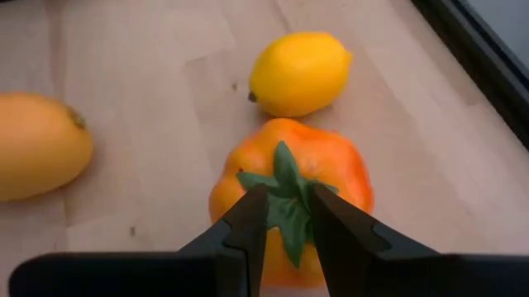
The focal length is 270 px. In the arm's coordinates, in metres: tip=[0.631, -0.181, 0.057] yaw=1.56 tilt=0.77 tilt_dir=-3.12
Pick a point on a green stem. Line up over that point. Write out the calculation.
Green stem: pixel (288, 178)
Going straight down, the gripper lands at: (293, 195)
Gap right in the picture ~ -0.002 m
Gap up in the picture ~ 0.005 m
Picture right, in the arm's axes = (cos(yaw), sin(yaw)) = (cos(1.56), sin(1.56)) = (0.011, 1.000)
Picture up, in the arm's axes = (-sin(yaw), cos(yaw)) = (-1.000, 0.011)
Move = gap right * picture right + gap up * picture up = -0.002 * (0.011, 1.000) + 0.005 * (-1.000, 0.011) = (-0.005, -0.002) m
Goal = tip + move = (0.631, -0.181) + (-0.005, -0.002) = (0.626, -0.183) m
Length of the move = sqrt((-0.005)**2 + (-0.002)**2) = 0.005 m
Lined up before the move (within 0.02 m)? 0.005 < 0.02, so yes
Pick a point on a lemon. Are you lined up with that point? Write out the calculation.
Lemon: pixel (299, 73)
Going straight down, the gripper lands at: (293, 195)
Gap right in the picture ~ 0.007 m
Gap up in the picture ~ 0.071 m
Picture right, in the arm's axes = (cos(yaw), sin(yaw)) = (cos(1.56), sin(1.56)) = (0.011, 1.000)
Picture up, in the arm's axes = (-sin(yaw), cos(yaw)) = (-1.000, 0.011)
Move = gap right * picture right + gap up * picture up = 0.007 * (0.011, 1.000) + 0.071 * (-1.000, 0.011) = (-0.071, 0.008) m
Goal = tip + move = (0.631, -0.181) + (-0.071, 0.008) = (0.560, -0.173) m
Length of the move = sqrt((-0.071)**2 + 0.008**2) = 0.071 m
Lined up (within 0.02 m)? 0.071 >= 0.02, so no
